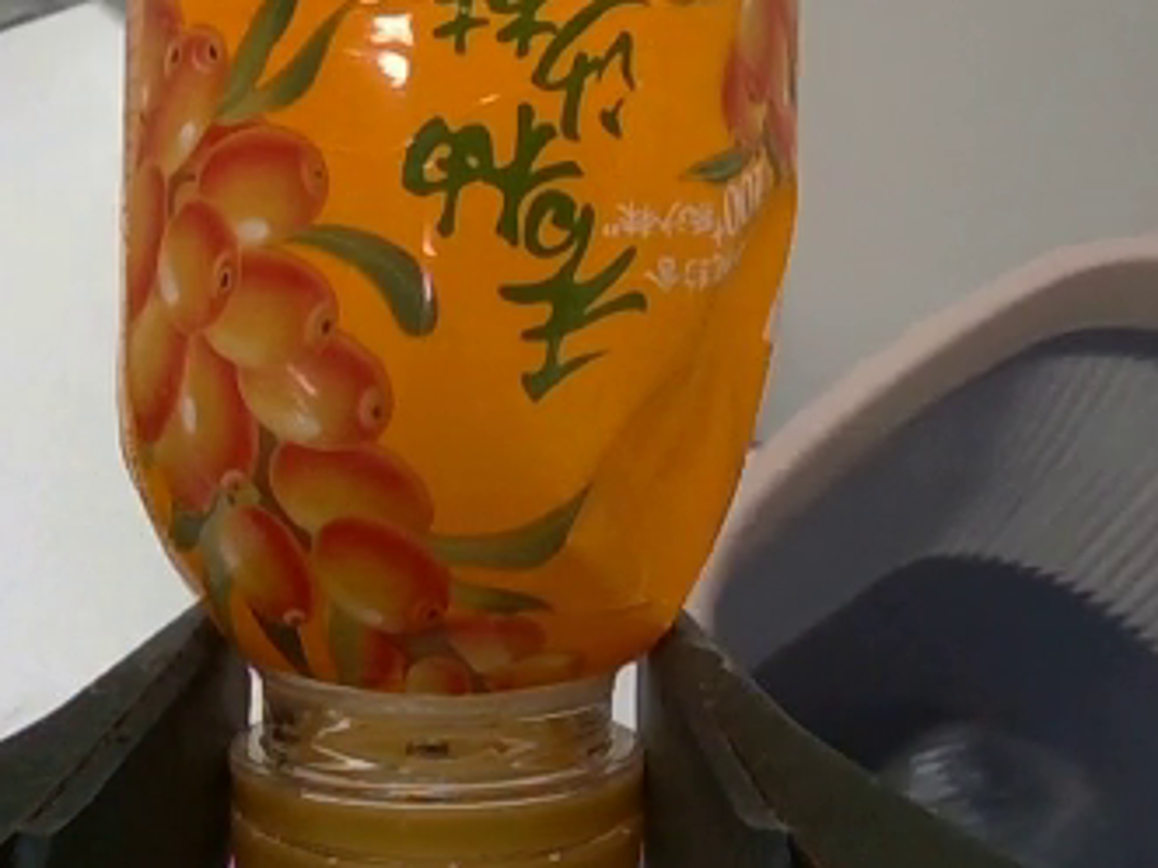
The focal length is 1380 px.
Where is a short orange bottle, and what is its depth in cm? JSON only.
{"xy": [456, 208], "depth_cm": 10.5}
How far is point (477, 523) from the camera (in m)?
0.11
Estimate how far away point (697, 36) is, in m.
0.11
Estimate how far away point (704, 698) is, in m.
0.11
